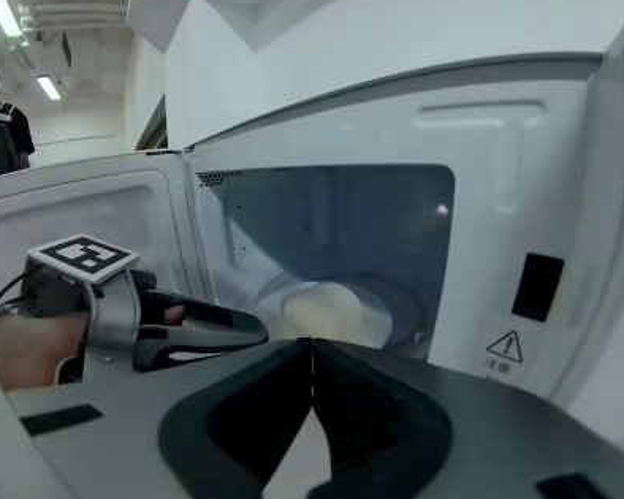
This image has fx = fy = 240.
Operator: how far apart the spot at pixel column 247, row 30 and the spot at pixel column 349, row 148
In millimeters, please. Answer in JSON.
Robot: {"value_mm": 724}
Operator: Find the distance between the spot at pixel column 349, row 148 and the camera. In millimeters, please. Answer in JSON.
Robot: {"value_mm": 93}
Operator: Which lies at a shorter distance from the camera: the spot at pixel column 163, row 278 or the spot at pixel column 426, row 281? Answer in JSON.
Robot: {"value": "spot at pixel column 163, row 278"}
